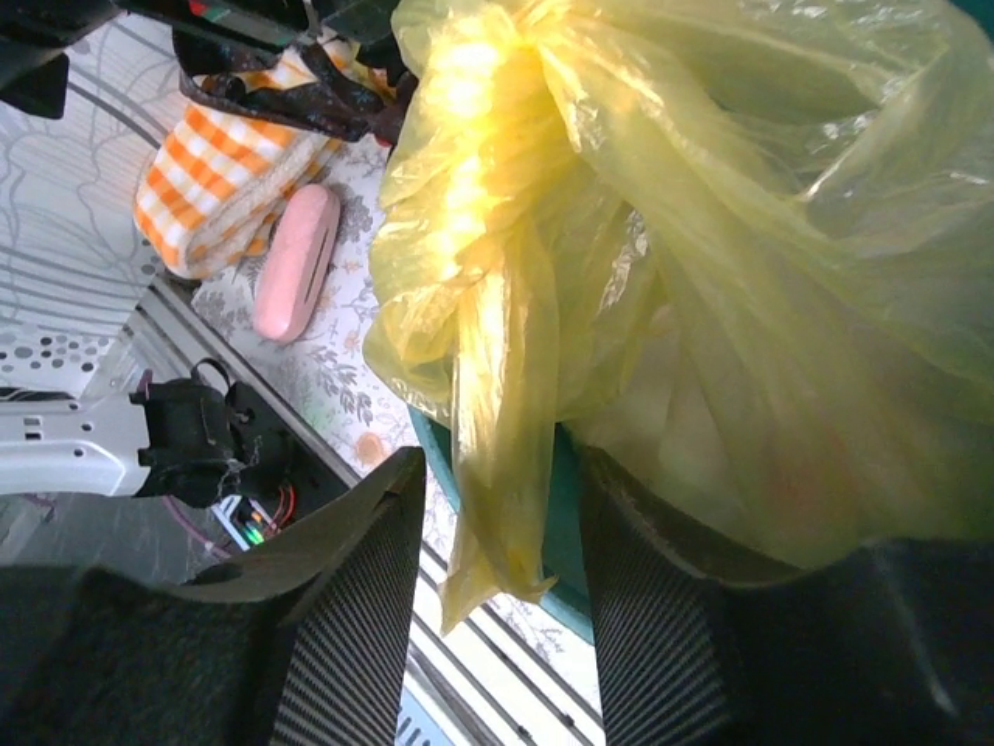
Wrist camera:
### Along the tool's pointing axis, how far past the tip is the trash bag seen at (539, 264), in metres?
0.010 m

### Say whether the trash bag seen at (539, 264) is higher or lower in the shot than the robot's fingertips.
higher

